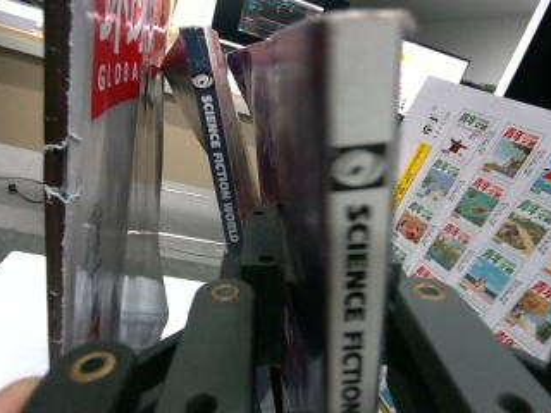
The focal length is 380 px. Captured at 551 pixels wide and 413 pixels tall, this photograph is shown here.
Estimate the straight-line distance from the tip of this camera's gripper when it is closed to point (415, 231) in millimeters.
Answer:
191

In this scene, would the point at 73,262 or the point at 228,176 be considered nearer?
the point at 73,262

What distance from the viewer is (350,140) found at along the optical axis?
0.045 meters

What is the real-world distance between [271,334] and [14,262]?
14.27 inches

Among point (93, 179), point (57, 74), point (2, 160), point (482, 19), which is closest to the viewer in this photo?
point (57, 74)

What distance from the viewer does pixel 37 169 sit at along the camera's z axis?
1.964 metres

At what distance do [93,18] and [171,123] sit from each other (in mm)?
1432

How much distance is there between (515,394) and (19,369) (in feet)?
0.990

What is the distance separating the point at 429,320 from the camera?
0.065 m

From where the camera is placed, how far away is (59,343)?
0.233 ft

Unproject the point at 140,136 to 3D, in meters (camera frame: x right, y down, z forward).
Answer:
(-0.053, -0.027, 0.147)

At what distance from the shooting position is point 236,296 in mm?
72

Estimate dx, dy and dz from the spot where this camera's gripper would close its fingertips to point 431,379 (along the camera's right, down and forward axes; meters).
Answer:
(0.016, 0.019, -0.055)

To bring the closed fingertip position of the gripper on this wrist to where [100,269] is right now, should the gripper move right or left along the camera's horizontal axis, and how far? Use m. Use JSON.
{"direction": "left", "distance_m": 0.061}

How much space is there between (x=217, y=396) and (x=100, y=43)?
7.5 centimetres

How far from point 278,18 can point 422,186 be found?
1687 millimetres

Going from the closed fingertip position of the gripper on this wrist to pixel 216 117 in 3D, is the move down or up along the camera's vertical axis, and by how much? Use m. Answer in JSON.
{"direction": "up", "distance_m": 0.034}

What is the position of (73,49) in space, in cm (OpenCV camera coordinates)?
(-3.6, -2.8, 6.5)

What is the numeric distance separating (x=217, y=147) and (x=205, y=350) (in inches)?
2.69

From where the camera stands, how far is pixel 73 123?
0.071 m

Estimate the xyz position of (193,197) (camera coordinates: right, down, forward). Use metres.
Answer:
(-0.503, -0.058, 2.301)

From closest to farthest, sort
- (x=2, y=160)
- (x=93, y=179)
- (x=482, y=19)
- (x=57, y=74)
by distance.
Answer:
(x=57, y=74) < (x=93, y=179) < (x=2, y=160) < (x=482, y=19)

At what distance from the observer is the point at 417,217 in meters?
0.279

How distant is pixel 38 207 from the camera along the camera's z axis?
166.6 cm

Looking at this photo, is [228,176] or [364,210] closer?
[364,210]

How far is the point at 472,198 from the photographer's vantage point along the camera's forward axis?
0.818ft

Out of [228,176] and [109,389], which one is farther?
[228,176]
